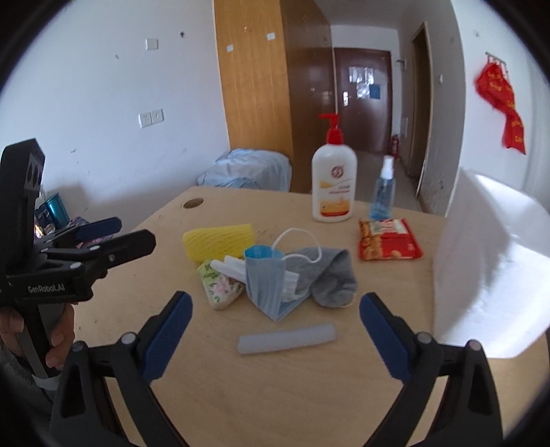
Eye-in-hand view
Prompt: How far does the small spray bottle at (383,193) lie from the point of view of this shot?
Response: about 34.9 cm

Prompt: what depth is the floral tissue pack at (220,283) at
Response: about 26.7 cm

Prompt: What is the depth value of the blue face mask at (268,279)?
Response: about 21.1 cm

Prompt: please estimate depth for the lotion pump bottle at (333,182)
Response: about 34.3 cm

Prompt: Is the gap between the camera and the grey sock at (330,279) smaller than 17 cm? Write 1 for yes and 0 for no.
Response: 0

